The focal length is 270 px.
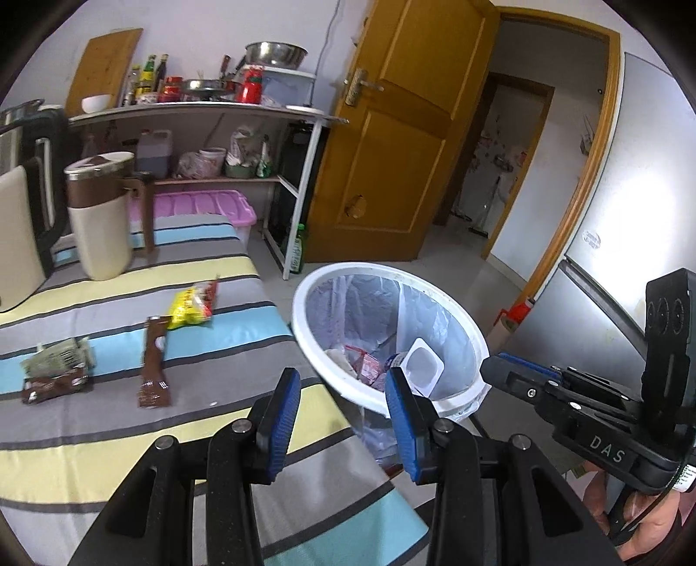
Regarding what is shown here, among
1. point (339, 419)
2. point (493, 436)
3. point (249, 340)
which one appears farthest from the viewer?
point (493, 436)

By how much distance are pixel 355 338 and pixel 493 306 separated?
61.37 inches

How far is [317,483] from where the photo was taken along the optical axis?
0.147 meters

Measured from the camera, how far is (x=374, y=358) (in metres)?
0.414

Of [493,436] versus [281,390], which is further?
[493,436]

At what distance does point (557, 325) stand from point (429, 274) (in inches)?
45.97

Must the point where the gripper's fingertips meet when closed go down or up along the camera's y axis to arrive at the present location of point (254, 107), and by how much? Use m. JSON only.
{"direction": "up", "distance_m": 0.666}

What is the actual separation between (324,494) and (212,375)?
4.82 inches

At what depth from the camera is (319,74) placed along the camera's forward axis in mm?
980

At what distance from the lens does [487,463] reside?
2.45 inches

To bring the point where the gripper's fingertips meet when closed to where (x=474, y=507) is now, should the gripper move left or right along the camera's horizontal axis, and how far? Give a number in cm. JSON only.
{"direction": "right", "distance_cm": 3.0}

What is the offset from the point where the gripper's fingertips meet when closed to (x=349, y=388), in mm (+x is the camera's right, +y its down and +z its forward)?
(4, 34, 81)

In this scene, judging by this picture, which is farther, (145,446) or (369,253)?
(369,253)

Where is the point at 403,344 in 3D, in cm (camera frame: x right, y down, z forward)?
(9.2, 6.4, 41.7)

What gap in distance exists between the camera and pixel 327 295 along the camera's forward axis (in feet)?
1.187

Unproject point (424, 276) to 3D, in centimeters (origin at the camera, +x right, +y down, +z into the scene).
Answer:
(50.5, -17.9, 164.8)

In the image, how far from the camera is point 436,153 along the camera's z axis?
1.246 meters

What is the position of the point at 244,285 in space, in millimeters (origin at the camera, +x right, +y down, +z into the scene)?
(-113, -21, 286)

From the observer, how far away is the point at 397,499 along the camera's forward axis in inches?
5.84

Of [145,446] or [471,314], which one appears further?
[471,314]

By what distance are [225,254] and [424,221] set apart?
4.799 feet

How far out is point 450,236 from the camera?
103.28 inches

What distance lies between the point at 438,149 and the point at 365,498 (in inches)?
60.95

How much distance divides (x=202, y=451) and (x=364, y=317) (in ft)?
1.232

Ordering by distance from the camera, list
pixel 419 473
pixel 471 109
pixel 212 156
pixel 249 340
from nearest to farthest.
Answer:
pixel 419 473, pixel 249 340, pixel 212 156, pixel 471 109

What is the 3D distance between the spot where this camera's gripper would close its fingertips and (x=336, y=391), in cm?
10.4

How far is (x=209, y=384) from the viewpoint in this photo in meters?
0.181
